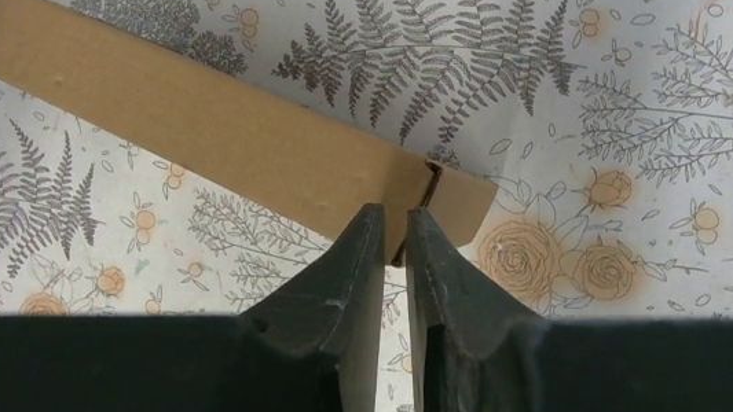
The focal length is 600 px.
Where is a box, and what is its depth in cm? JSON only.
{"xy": [283, 155], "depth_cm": 17.3}
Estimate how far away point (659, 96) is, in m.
0.280
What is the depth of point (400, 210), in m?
0.163
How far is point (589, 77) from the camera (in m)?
0.287
